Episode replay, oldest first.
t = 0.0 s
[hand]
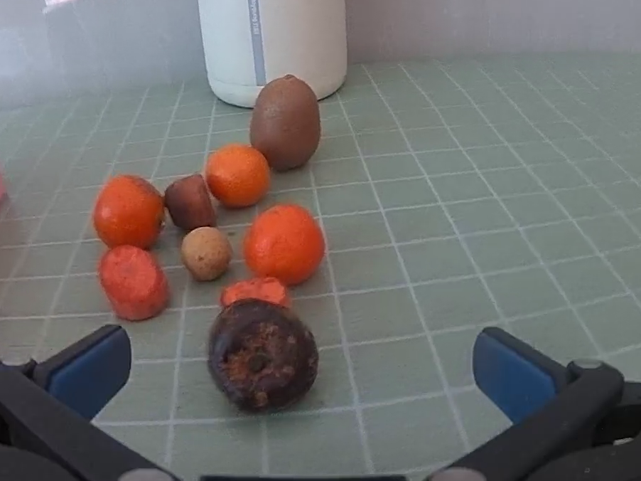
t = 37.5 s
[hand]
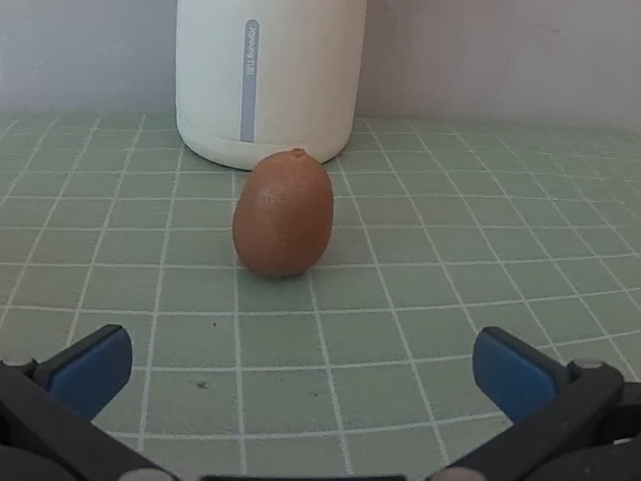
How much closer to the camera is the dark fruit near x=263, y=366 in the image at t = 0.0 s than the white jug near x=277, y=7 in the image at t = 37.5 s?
10.8 cm.

